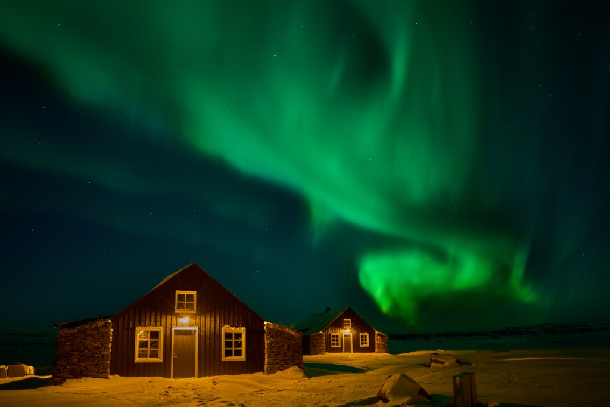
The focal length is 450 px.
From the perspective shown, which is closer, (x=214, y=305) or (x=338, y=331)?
(x=214, y=305)

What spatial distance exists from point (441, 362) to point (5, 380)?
81.7 feet

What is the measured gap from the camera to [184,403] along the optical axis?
1641 centimetres

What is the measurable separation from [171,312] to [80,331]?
4.51m

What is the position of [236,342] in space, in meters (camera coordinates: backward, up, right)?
(-26.52, -8.10, -3.98)

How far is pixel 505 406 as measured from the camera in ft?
36.6

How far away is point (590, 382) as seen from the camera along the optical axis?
16.2 meters

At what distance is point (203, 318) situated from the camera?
25.0 m

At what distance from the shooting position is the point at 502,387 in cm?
1672

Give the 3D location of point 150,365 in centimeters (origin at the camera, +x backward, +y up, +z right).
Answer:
(-2295, -818, -781)

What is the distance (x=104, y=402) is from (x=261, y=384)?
25.1 ft

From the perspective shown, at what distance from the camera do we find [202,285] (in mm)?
25453

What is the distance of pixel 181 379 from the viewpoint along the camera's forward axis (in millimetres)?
23234

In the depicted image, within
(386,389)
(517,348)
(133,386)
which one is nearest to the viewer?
(386,389)

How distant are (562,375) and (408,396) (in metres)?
11.9

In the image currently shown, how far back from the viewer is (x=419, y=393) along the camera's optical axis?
1195 cm

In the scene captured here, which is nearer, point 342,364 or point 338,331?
point 342,364

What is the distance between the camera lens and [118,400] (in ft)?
57.1

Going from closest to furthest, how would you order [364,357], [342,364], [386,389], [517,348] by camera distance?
[386,389]
[342,364]
[364,357]
[517,348]

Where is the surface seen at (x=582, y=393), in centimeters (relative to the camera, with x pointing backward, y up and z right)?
(-1343, -561, 821)

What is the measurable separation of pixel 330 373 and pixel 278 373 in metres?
4.55

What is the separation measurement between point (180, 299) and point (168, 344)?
7.74 ft
